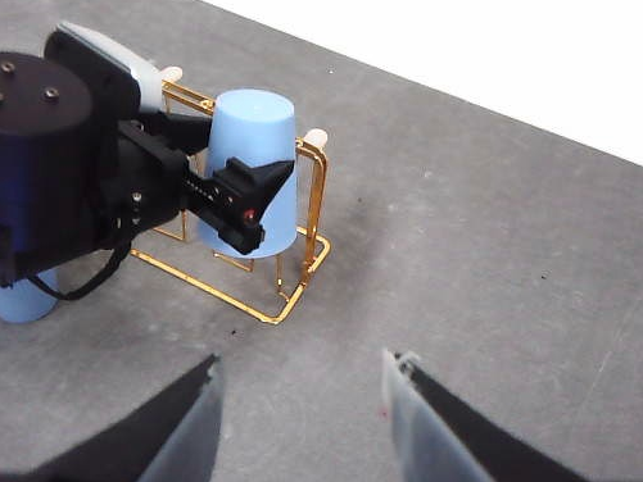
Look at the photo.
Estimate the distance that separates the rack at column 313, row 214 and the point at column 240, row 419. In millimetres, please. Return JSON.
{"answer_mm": 187}
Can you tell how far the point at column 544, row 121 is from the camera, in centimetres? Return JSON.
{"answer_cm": 82.8}
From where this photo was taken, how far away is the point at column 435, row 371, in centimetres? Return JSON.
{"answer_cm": 54.1}
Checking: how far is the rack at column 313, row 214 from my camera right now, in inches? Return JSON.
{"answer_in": 20.2}
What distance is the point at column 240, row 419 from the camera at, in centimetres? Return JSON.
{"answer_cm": 48.2}
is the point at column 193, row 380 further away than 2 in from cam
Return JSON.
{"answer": true}
